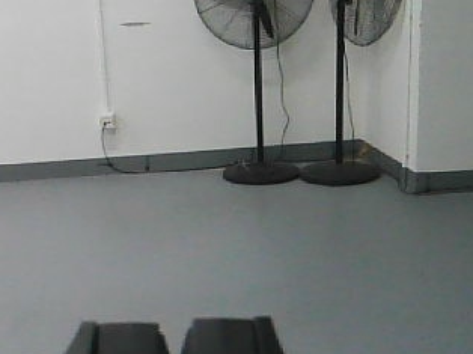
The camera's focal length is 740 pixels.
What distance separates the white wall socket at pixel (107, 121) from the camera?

397.3 centimeters

